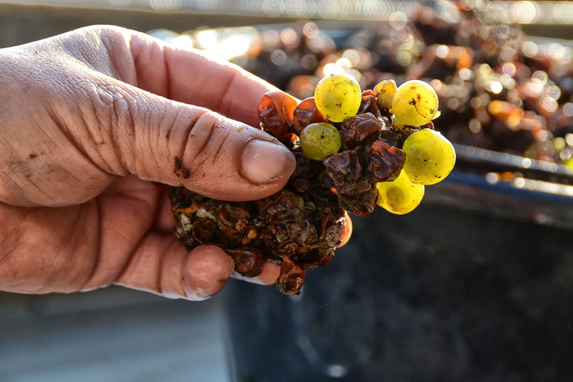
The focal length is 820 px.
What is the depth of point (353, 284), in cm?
30.5
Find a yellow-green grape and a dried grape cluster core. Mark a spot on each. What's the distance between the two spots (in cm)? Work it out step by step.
Yellow-green grape: at (428, 156), depth ~ 22.6 cm
Dried grape cluster core: at (325, 175), depth ~ 24.7 cm
Gap across the image ~ 2.8 cm
Depth gap = 24.7 - 22.6 = 2.1 cm
Straight-line distance = sqrt(gap across the image**2 + depth gap**2) = sqrt(2.8**2 + 2.1**2) = 3.5 cm
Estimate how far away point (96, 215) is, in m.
0.306
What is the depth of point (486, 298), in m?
0.283
